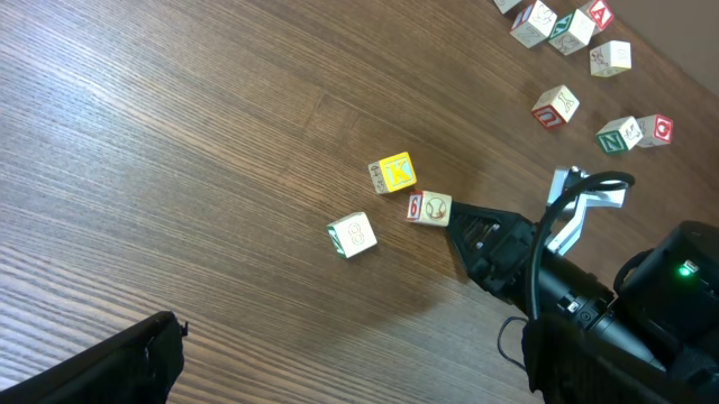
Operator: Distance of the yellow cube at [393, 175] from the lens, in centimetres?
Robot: around 32.1 centimetres
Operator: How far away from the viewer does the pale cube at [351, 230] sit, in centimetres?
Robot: around 30.6 centimetres
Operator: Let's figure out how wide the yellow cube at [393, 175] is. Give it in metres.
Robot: around 0.037 metres
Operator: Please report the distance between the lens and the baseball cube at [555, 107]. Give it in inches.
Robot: around 15.0 inches
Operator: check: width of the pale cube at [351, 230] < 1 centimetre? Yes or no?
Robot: no
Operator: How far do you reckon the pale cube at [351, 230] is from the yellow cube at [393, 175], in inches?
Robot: around 2.4 inches
